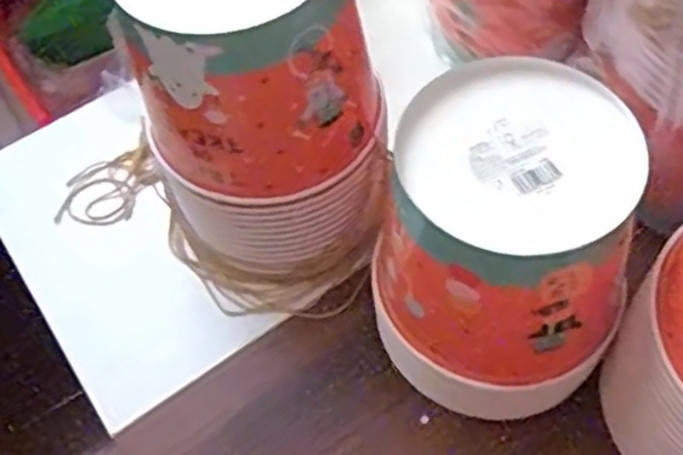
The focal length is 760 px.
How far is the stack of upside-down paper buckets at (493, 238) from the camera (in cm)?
46.5
